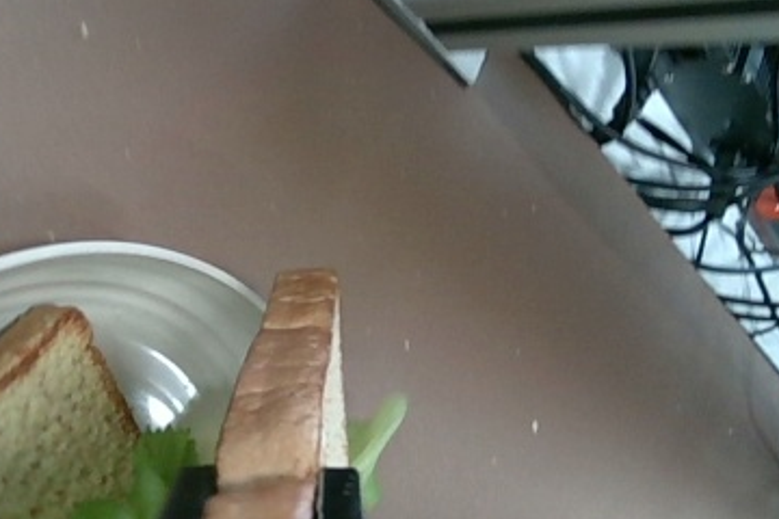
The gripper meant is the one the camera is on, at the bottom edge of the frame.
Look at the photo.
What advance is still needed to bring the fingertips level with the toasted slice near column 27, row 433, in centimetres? 5.7 centimetres
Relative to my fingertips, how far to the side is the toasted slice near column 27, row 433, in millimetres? 68 millimetres to the left
